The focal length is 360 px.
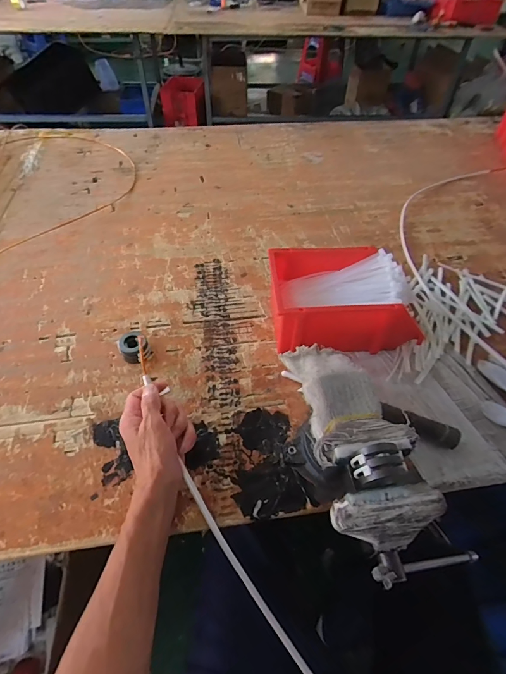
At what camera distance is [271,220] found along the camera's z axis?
881mm

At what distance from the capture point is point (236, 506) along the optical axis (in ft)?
1.48

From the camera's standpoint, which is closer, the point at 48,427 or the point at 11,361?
the point at 48,427

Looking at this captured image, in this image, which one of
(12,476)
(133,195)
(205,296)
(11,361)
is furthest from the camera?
(133,195)

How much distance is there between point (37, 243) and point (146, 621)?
2.430ft

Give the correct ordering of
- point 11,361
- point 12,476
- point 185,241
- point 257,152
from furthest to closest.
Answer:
1. point 257,152
2. point 185,241
3. point 11,361
4. point 12,476

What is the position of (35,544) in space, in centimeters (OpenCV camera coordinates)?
(-25.3, 24.1, 41.7)

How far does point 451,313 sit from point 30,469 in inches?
28.56

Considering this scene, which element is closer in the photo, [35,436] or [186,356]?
[35,436]

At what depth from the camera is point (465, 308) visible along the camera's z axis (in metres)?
0.69

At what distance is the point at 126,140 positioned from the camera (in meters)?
1.15

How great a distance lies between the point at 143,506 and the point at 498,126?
2.02m

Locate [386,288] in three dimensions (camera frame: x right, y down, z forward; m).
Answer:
(0.218, -0.079, 0.588)

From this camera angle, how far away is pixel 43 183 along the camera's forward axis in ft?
3.13

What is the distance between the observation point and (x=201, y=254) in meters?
0.78

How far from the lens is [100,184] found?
37.69 inches

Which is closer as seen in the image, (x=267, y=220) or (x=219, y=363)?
(x=219, y=363)

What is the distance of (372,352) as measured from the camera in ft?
2.01

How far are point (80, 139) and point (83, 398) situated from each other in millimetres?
974

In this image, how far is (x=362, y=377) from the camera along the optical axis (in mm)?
444

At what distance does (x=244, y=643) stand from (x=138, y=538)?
0.24 metres

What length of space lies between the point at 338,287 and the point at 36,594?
2.922 ft

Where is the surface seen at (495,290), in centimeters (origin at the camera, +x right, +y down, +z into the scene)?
(49.4, -9.5, 73.1)
